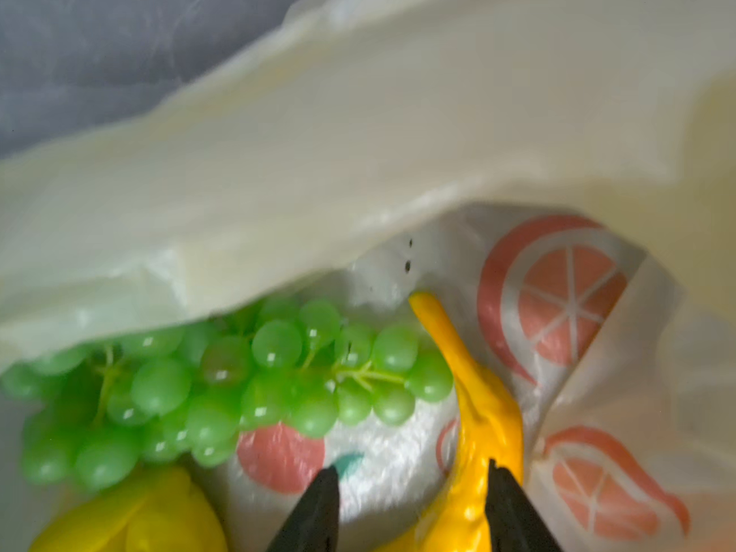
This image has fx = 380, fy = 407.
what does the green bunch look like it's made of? It looks like shiny, slightly translucent plastic or rubber.
Could you estimate how far the surface at (556,350) is from the camera? 0.149 m.
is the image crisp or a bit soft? It's a bit soft and hazy overall.
Is the banana at (482,413) located more distant from the camera compared to the surface at (161,1)? No.
Taking depth into account, what's the distance between the banana at (482,413) and the surface at (573,394)? 0.038 m.
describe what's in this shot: A dark two-fingered gripper is reaching toward a yellow banana, next to a bunch of green grapes and another yellow item, on pale material with citrus slice prints and a cream-coloured fold across the top.
Has the surface at (191,379) got more than 0.3 m of space between it and the camera? No.
